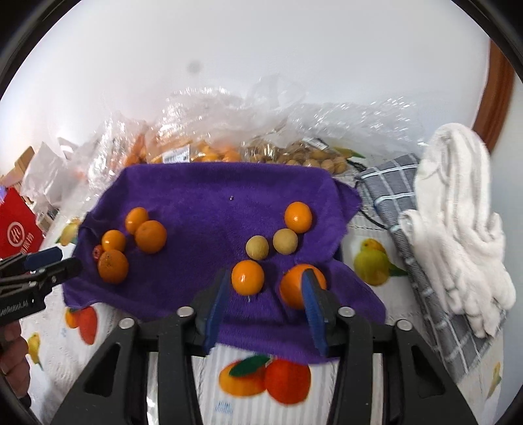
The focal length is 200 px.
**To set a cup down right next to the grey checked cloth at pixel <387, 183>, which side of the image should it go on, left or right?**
right

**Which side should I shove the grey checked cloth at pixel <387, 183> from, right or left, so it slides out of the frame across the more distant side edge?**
right

